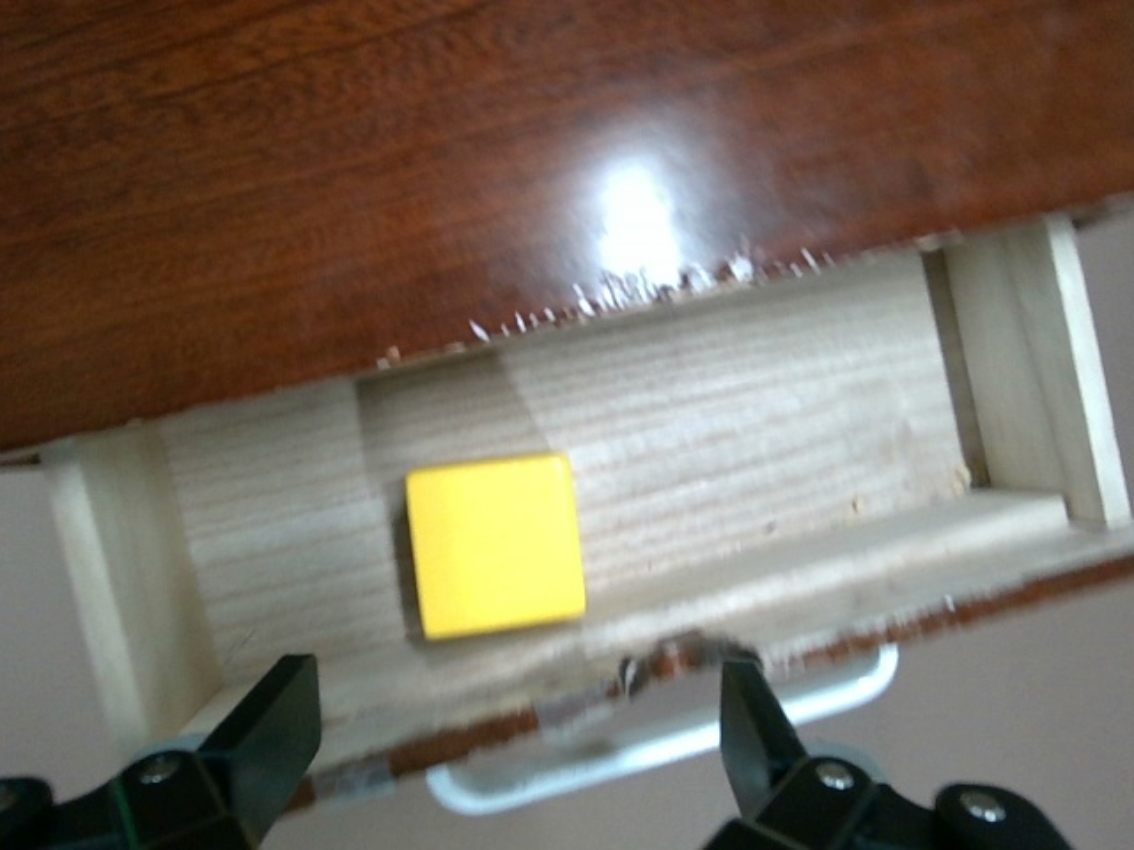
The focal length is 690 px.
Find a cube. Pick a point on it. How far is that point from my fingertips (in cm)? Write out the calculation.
Where the fingertips would meet: pixel (526, 677), depth: about 16.4 cm
Cube: pixel (495, 544), depth: about 20.1 cm
Forward = object depth - fingertip depth = 20.1 - 16.4 = 3.7 cm
Right of the fingertips: about -1.2 cm
Down from the fingertips: about -2.5 cm
Total distance = sqrt(forward^2 + right^2 + down^2) = sqrt(3.7^2 + (-1.2)^2 + (-2.5)^2) = 4.6 cm
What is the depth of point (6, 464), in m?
0.172
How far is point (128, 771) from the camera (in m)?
0.106
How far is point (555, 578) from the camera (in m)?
0.203
